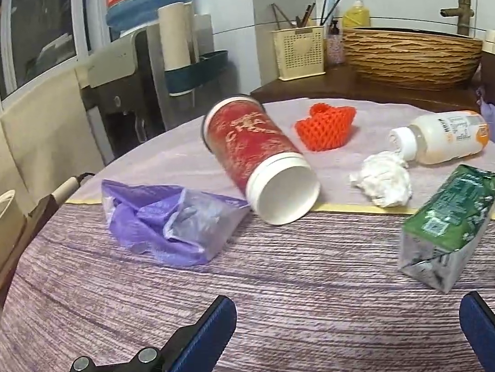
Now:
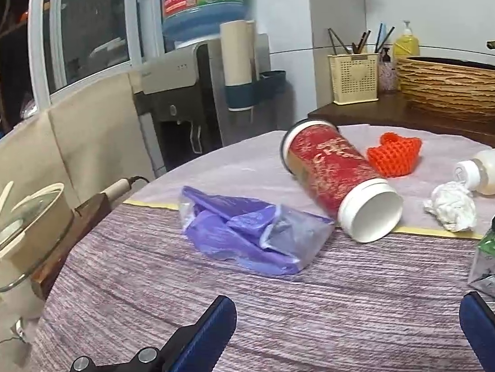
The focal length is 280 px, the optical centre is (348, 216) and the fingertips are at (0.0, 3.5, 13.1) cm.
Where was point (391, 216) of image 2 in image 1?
[307, 193]
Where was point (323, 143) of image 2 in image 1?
[236, 119]
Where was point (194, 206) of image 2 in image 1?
[114, 200]
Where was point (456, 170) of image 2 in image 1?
[390, 138]
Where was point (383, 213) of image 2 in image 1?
[297, 191]
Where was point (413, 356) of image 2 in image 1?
[323, 356]
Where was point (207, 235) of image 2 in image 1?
[123, 228]
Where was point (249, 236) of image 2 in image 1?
[156, 226]
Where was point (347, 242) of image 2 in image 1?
[261, 226]
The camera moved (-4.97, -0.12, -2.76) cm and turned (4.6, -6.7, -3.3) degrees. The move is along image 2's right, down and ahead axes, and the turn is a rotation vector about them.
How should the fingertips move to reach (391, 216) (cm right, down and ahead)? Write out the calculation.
In image 1: (307, 193)
Lens distortion: small
With the camera's turn undone = (307, 193) rotated by (-4.6, 6.7, 3.3) degrees = (341, 214)
Shift in x = 341 - 391 = -50 px
Pixels from centre = 341 - 348 = -7 px
Depth = (focal length * move right - pixels from centre * move ahead) / shift = (280 * (-4.97) - (-7) * (-2.76)) / (-50) = (-1391.6 - 19.32) / (-50) = -1410.92 / (-50) = 28.2 cm
Right of the camera = (x - centre x) * depth / focal length = (391 - 348) * 28.2 / 280 = 4.3 cm
Down from the camera = (y - centre y) * depth / focal length = (216 - 216) * 28.2 / 280 = 0.0 cm
From the fingertips = (right, down, depth) - fingertips = (4.3, 0.0, 28.2) - (0.0, 3.5, 13.1) = (4.3, -3.5, 15.1) cm
Is that point where the fingertips would close? no
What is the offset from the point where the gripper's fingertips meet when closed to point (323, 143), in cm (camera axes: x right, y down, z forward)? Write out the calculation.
In image 1: (236, 119)
Lens distortion: too large to triangulate
Depth: about 30.8 cm
Right of the camera: about -2.8 cm
Down from the camera: about -8.3 cm
From the fingertips = (right, down, depth) - fingertips = (-2.8, -8.3, 30.8) - (0.0, 3.5, 13.1) = (-2.8, -11.8, 17.7) cm
Is that point where the fingertips would close? no
